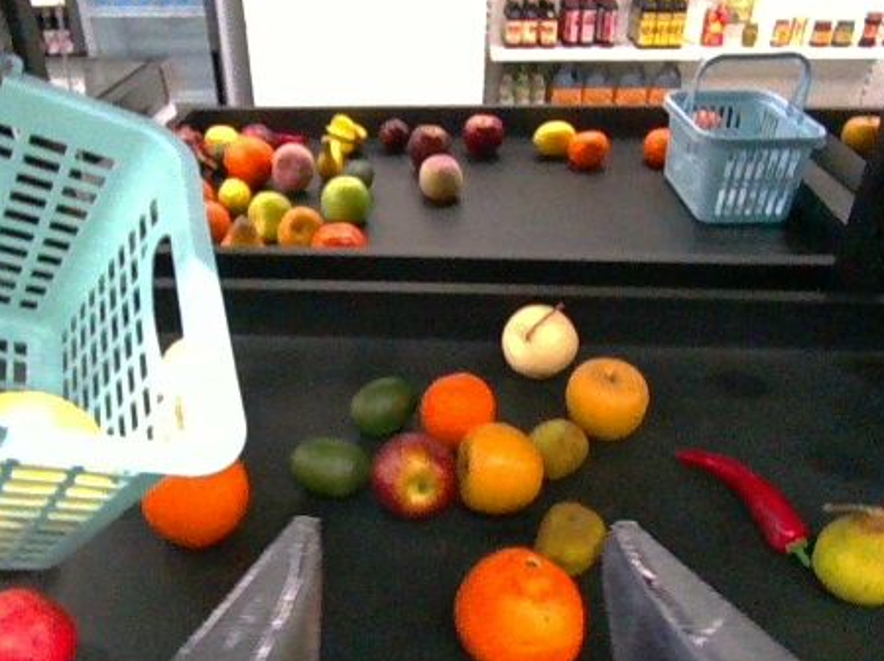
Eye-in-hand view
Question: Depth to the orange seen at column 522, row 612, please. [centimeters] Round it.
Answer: roughly 56 cm

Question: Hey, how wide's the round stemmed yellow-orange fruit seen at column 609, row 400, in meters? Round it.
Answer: roughly 0.09 m

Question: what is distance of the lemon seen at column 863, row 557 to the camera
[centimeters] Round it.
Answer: roughly 64 cm

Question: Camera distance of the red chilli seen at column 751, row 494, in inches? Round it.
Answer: roughly 29 in

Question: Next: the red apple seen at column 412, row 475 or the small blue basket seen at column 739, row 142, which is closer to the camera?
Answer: the red apple

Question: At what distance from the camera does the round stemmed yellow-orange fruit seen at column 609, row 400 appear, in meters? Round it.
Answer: roughly 0.83 m

